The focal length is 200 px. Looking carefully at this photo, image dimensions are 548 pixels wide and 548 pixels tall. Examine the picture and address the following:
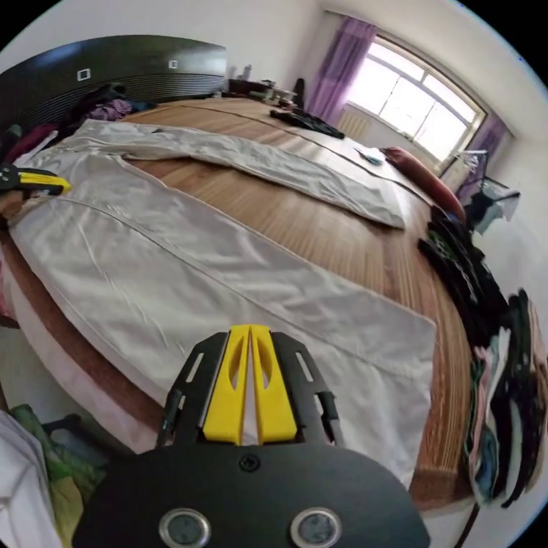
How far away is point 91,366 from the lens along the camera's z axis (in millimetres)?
157

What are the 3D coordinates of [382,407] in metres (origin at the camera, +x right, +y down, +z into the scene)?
(0.157, 0.175, 0.223)

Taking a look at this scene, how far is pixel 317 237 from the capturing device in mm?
416

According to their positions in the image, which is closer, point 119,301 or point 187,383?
point 187,383

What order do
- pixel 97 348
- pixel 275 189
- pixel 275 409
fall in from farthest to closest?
pixel 275 189
pixel 97 348
pixel 275 409

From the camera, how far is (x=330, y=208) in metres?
0.517

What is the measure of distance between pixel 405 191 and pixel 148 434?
1.250 metres

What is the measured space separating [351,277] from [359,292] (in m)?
0.041

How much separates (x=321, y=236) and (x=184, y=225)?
0.266 meters

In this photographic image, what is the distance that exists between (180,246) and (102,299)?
138 millimetres

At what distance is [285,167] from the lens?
1.941 feet

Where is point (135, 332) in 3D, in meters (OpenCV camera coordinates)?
(-0.159, 0.063, 0.193)

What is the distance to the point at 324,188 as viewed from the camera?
57.3 cm

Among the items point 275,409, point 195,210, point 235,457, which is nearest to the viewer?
point 235,457

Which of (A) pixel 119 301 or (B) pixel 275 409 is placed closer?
(B) pixel 275 409

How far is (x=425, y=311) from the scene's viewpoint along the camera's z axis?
0.364 meters

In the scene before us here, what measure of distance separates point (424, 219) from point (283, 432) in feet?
3.169

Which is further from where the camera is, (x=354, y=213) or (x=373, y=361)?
(x=354, y=213)

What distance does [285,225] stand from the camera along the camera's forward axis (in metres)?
0.408

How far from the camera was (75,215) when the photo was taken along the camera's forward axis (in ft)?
0.867

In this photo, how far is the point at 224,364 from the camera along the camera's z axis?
8.2 centimetres

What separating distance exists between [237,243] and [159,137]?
55.7cm

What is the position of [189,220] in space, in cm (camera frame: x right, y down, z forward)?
(-14.1, -9.5, 32.7)
